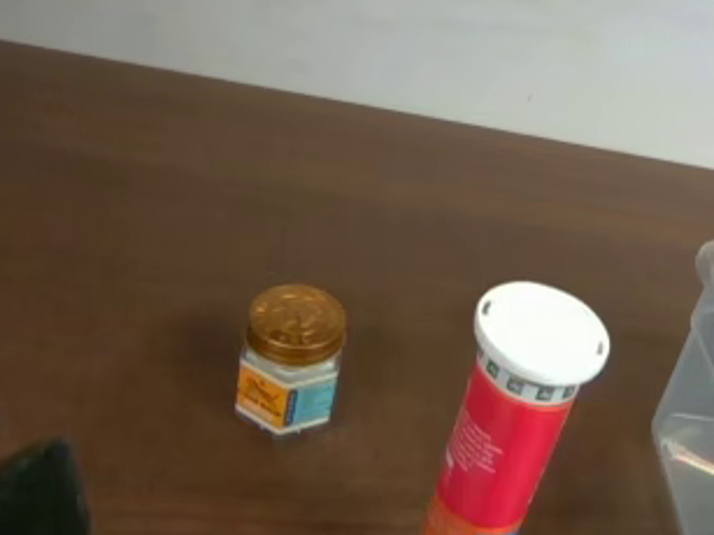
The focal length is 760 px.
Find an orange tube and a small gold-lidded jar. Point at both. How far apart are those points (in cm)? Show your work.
Orange tube: pixel (501, 466), depth ≈ 18.4 cm
Small gold-lidded jar: pixel (287, 361), depth ≈ 29.3 cm
Difference in the image plane ≈ 7.6 cm
Depth difference = 29.3 − 18.4 = 10.9 cm
Total distance = √(difference in the image plane² + depth difference²) = √(7.6² + 10.9²) = 13.3 cm
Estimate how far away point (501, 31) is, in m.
0.605
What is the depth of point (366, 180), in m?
0.521
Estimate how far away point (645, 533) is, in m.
0.315
